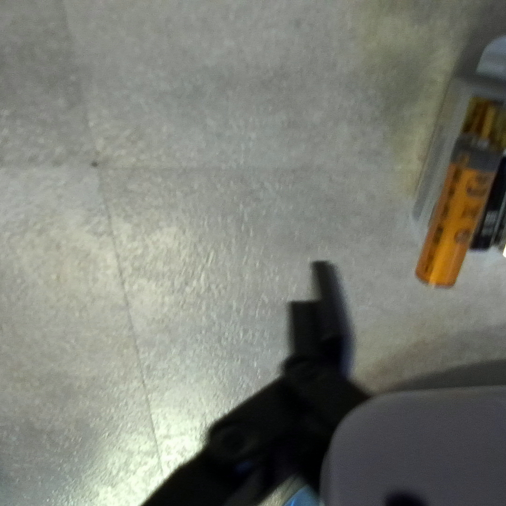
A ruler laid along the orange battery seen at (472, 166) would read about 4.9cm.
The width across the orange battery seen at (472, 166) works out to 1.4cm.
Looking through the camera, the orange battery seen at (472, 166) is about 15.0cm away.
